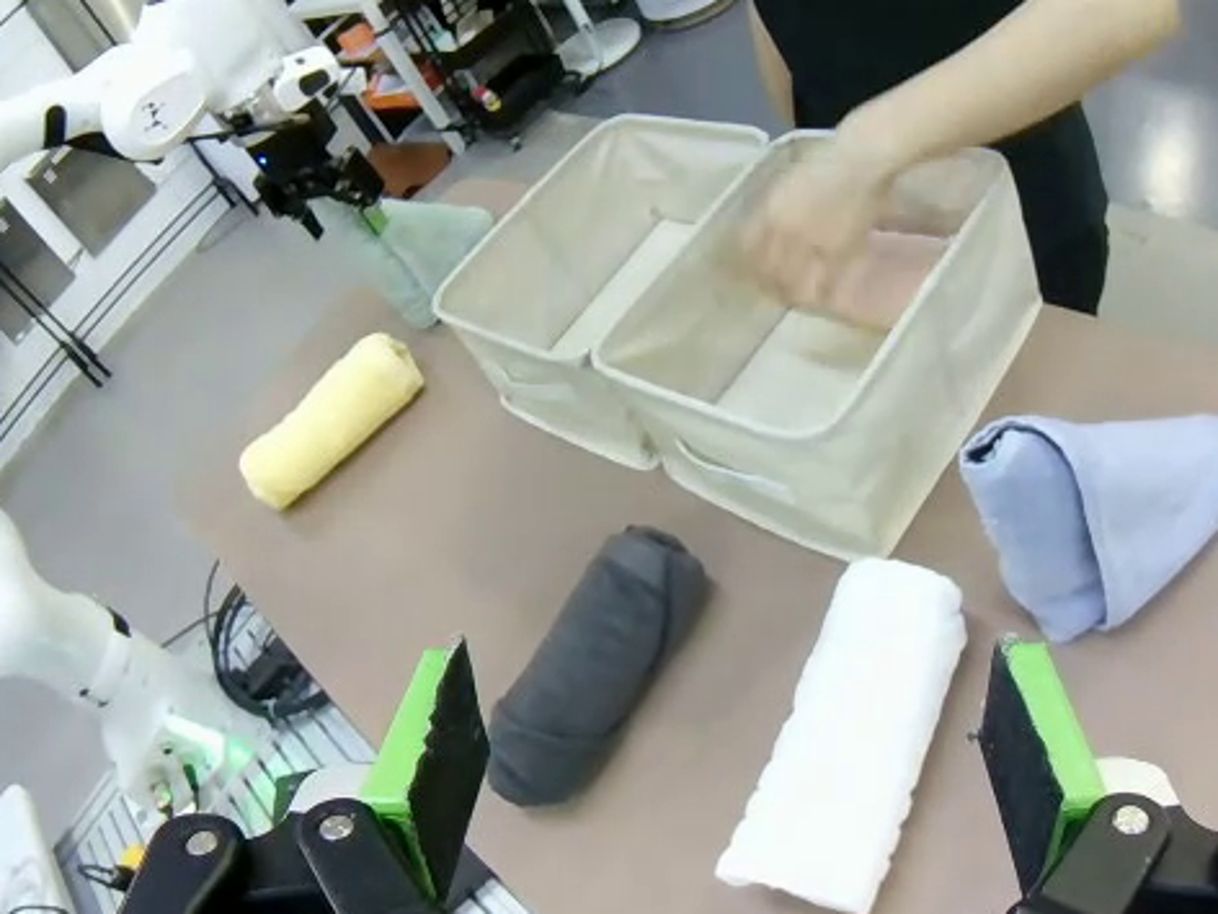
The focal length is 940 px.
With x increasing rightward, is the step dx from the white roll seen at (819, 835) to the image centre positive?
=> no
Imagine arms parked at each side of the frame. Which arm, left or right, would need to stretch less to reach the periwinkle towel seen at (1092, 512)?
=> right
